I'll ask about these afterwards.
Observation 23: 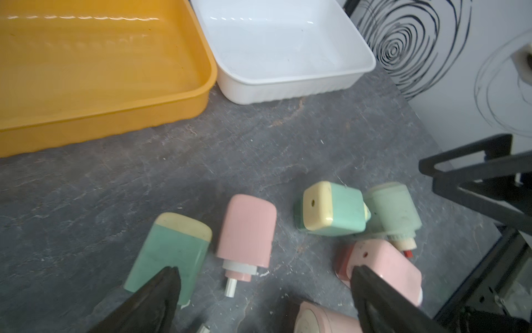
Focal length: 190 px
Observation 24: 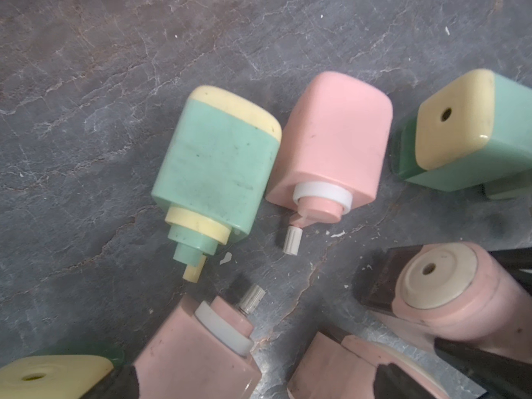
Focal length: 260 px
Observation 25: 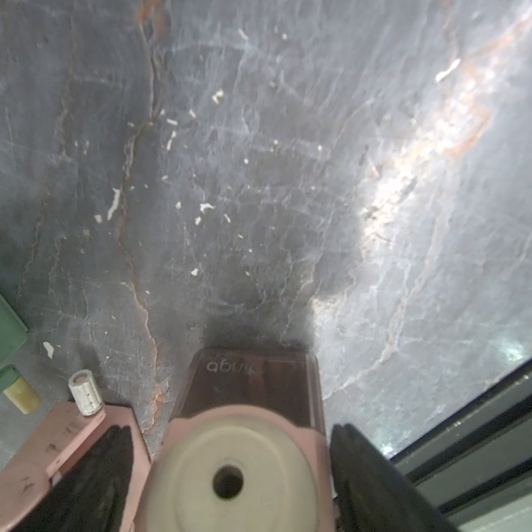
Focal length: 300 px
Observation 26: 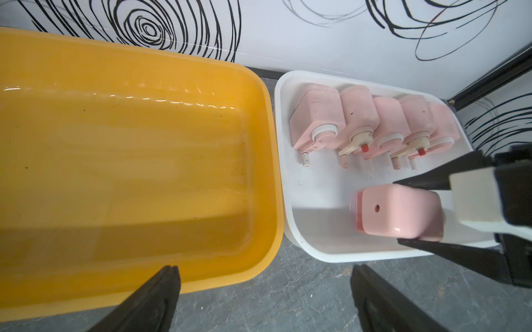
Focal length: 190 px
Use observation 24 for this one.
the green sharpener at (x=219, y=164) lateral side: Left.
